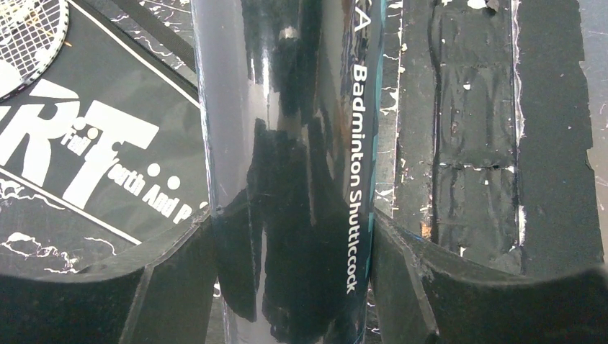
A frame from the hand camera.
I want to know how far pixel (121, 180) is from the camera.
292 mm
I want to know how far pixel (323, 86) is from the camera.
89 mm
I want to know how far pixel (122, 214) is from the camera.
283 mm
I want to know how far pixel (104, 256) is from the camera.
289 mm
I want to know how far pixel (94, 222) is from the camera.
288 mm
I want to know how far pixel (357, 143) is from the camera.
98 mm
